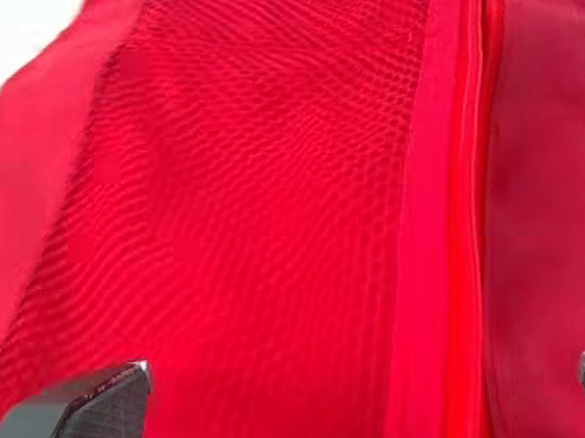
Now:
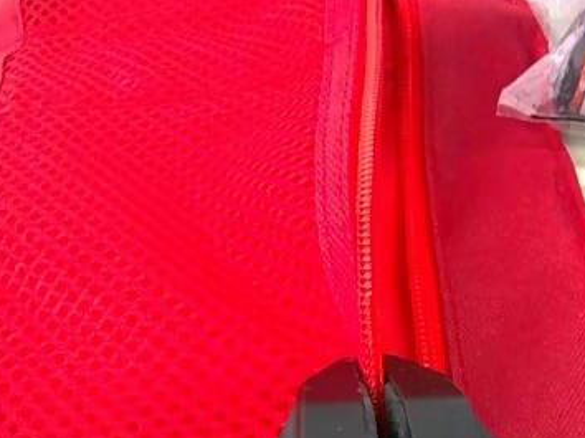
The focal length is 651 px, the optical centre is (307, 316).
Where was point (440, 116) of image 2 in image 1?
[515, 99]
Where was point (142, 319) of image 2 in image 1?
[255, 212]
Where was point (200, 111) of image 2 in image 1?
[319, 62]
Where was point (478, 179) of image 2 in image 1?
[538, 153]
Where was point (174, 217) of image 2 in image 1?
[288, 140]
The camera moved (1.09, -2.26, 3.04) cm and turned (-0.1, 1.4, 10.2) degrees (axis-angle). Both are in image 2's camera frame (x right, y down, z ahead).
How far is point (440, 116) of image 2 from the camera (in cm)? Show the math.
In image 1: (515, 99)
Lens distortion: small
Without the rotation = (515, 99) rotated by (0.1, -1.4, -10.2) degrees = (456, 67)
Disparity in y = 67 - 116 = -49 px
Pixels from centre = 67 - 316 = -249 px
Depth = (focal length * move down - pixels from centre * move ahead) / disparity = (651 * (-2.26) - (-249) * 3.04) / (-49) = (-1471.26 - (-756.96)) / (-49) = -714.3 / (-49) = 14.6 cm
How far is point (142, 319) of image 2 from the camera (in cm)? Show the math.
In image 1: (255, 212)
Lens distortion: small
Without the rotation = (255, 212) rotated by (0.1, -1.4, -10.2) degrees = (221, 223)
Disparity in y = 223 - 319 = -96 px
Pixels from centre = 223 - 316 = -93 px
Depth = (focal length * move down - pixels from centre * move ahead) / disparity = (651 * (-2.26) - (-93) * 3.04) / (-96) = (-1471.26 - (-282.72)) / (-96) = -1188.54 / (-96) = 12.4 cm
